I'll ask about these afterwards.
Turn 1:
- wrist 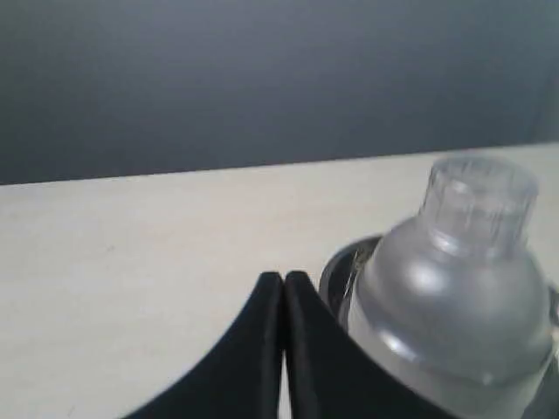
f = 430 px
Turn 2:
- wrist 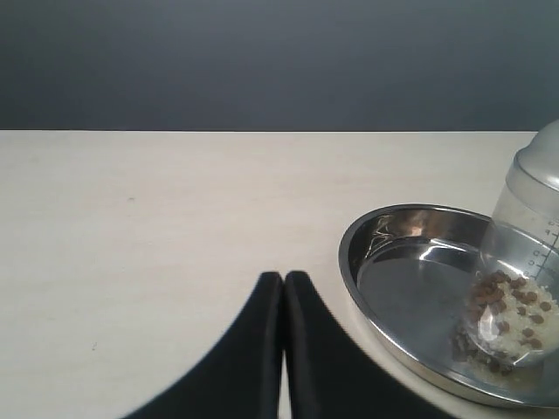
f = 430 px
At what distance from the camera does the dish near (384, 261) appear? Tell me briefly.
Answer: Roughly 424 millimeters.
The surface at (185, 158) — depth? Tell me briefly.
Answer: The depth is 584 millimeters.
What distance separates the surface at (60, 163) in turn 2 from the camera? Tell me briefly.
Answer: Estimated at 536 millimeters.
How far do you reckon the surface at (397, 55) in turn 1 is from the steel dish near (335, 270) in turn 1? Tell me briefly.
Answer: Around 676 millimeters, point to point.
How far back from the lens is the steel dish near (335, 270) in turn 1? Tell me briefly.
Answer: Around 405 millimeters.
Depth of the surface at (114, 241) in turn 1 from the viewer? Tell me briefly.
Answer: Roughly 495 millimeters.
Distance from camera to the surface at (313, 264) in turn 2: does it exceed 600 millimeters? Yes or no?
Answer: no
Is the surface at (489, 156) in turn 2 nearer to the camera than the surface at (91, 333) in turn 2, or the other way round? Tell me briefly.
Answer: That's the surface at (91, 333) in turn 2.
